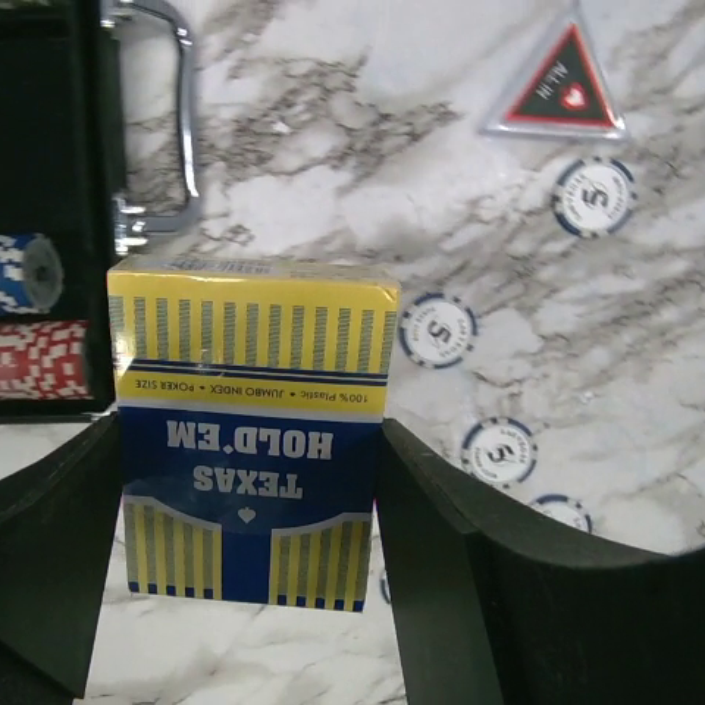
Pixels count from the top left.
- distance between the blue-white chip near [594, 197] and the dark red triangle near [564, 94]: 52 millimeters
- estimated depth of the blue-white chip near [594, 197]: 288 millimeters
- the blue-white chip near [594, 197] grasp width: 42 millimeters
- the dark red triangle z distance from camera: 276 millimeters
